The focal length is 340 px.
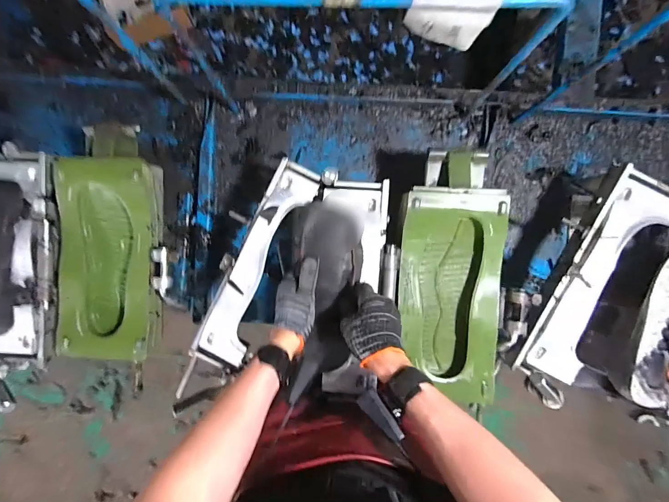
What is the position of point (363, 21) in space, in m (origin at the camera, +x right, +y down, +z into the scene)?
(0.120, -0.974, 1.434)

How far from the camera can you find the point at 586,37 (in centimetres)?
85.0

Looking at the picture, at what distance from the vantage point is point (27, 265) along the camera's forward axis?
609 mm

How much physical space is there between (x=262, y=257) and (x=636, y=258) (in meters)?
0.775

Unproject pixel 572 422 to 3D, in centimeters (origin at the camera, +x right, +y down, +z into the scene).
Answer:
(105.0, 75.7, 160.0)

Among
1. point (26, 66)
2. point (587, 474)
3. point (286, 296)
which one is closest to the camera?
point (286, 296)

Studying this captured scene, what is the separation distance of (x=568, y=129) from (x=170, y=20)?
155.1cm

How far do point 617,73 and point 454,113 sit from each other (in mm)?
1383

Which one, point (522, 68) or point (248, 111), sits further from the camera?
point (522, 68)

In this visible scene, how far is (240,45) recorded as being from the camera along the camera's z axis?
1.449 m

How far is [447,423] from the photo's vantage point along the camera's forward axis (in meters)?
0.411

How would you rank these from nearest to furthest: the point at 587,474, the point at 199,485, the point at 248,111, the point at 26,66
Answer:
the point at 199,485, the point at 248,111, the point at 26,66, the point at 587,474

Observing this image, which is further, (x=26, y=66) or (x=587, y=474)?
(x=587, y=474)

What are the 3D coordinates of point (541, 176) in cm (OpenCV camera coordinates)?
(44.3, -16.2, 75.7)

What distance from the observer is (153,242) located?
63.2cm

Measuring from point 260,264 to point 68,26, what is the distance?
5.518 feet

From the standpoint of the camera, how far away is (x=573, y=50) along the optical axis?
86.7 cm

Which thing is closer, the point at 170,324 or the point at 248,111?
the point at 248,111

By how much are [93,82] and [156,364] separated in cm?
131.7

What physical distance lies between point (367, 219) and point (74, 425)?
186.3cm

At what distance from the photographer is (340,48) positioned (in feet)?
4.783

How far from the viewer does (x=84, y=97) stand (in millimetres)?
763

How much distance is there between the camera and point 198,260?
75.5 cm
